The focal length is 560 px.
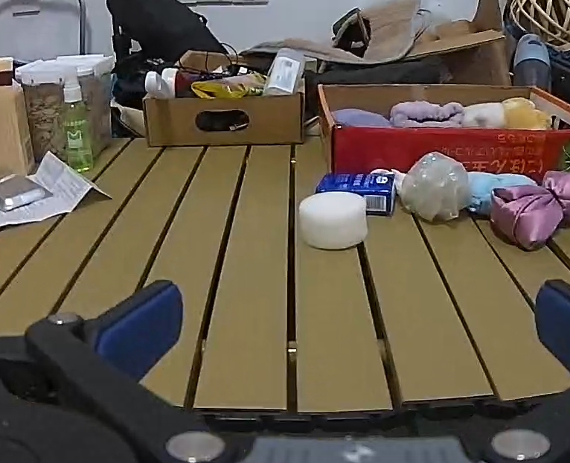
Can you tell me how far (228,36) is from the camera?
4.133 ft

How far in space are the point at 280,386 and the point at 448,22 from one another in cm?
104.2

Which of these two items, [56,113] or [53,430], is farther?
[56,113]

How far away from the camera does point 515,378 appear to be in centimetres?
31.3

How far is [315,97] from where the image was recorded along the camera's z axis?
843 mm

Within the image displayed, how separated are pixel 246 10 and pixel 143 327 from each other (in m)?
1.231

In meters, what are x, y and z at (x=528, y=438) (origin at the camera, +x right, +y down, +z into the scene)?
(0.030, 0.027, 0.062)

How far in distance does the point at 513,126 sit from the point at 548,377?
1.526 ft

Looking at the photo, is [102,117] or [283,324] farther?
[102,117]

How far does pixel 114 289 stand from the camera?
16.64 inches

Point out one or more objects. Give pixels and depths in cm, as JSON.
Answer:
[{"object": "slatted wooden table", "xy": [230, 248], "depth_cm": 48.3}]

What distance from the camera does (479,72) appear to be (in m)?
0.897

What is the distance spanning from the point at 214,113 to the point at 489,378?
0.523m

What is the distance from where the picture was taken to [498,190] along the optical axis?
0.486 m

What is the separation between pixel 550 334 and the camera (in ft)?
0.408

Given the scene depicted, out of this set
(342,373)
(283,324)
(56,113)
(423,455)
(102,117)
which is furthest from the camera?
(102,117)

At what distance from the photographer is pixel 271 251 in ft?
1.562

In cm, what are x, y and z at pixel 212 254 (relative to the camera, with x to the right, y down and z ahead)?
(-6.2, 2.1, 47.4)
